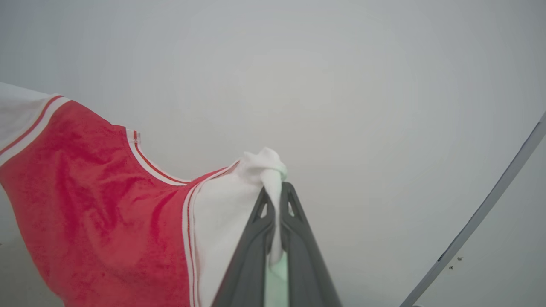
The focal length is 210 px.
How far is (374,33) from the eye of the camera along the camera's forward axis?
1.148 ft
